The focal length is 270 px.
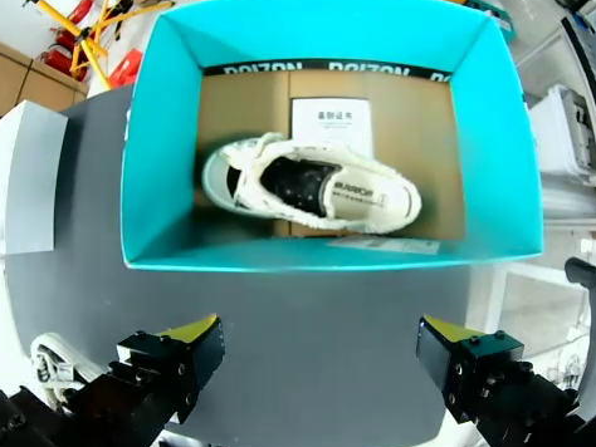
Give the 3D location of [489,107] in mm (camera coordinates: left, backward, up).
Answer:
(-222, -232, 141)

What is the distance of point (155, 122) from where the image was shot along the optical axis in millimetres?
251

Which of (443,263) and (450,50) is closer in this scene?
(443,263)

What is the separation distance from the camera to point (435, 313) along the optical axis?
332mm

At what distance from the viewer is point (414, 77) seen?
328 millimetres

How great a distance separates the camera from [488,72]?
0.217 metres

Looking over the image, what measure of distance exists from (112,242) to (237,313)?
0.826ft

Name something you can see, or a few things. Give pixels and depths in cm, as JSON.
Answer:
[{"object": "teal shoebox", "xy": [165, 119], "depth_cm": 27.1}]

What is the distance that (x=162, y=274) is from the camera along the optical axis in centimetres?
36.6

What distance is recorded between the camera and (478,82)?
244 millimetres

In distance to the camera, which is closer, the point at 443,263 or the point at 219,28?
the point at 443,263

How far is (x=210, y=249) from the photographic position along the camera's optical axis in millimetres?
300

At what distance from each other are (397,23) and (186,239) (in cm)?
37.9

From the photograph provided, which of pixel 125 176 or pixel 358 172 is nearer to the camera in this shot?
pixel 125 176

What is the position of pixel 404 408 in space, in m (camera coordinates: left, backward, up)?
(-0.167, -0.334, -0.306)

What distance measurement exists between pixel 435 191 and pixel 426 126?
9.6 cm

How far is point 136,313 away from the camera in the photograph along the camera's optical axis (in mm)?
372

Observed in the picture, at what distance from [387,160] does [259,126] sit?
18.2 cm
